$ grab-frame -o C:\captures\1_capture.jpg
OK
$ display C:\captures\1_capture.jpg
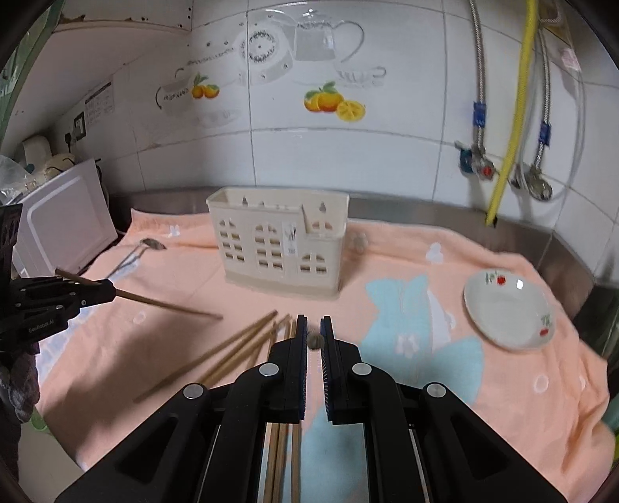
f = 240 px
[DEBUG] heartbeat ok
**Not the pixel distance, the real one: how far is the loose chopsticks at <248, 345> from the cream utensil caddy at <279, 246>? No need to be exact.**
Around 14 cm.

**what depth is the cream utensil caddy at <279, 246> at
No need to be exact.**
Around 32 cm.

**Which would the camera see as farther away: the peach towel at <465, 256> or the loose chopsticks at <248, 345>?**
The peach towel.

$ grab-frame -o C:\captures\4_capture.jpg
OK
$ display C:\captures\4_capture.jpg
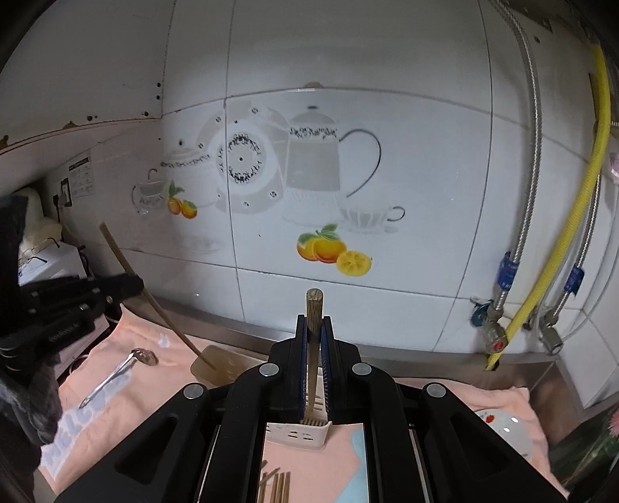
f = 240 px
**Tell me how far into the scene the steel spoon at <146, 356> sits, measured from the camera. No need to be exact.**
Around 40 cm.

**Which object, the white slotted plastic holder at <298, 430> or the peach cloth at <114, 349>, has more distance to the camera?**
The peach cloth.

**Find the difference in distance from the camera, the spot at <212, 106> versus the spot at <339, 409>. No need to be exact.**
Around 21 cm.

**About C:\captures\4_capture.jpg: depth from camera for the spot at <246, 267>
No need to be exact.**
Around 36 cm.

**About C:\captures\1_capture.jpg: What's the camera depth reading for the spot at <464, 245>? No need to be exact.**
Around 37 cm.

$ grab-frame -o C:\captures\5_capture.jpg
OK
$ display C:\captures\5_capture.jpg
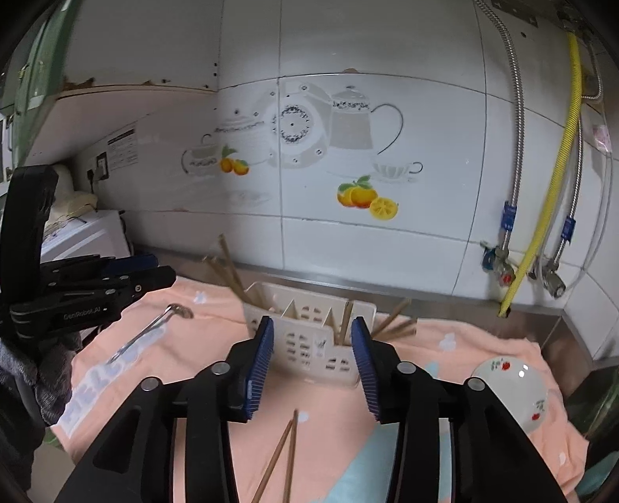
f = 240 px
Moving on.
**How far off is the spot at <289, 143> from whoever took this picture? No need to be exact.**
Around 37 cm.

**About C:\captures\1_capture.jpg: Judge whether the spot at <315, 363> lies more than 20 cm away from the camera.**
Yes.

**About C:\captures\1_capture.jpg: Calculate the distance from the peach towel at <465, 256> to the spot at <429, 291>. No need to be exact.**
Around 11 cm.

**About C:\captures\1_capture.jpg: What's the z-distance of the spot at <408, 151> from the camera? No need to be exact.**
Around 36 cm.

